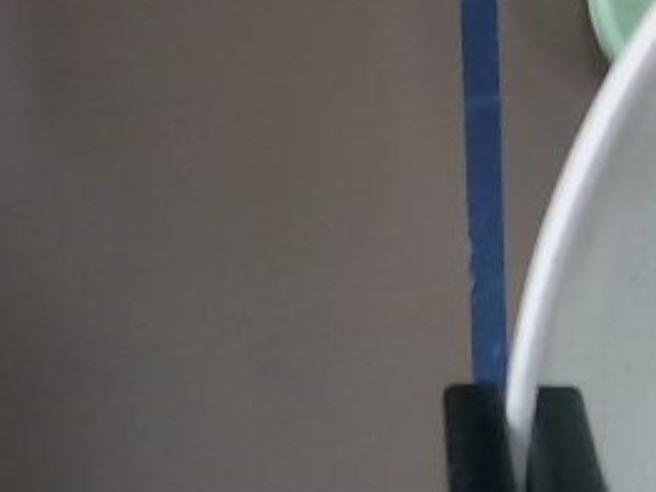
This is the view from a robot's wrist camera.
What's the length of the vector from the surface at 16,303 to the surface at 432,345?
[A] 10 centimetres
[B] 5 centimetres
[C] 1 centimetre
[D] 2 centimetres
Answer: A
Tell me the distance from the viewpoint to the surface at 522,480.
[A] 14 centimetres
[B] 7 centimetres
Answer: A
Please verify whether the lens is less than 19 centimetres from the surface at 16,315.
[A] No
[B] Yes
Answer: A
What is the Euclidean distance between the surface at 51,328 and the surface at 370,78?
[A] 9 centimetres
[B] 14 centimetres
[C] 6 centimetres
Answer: A
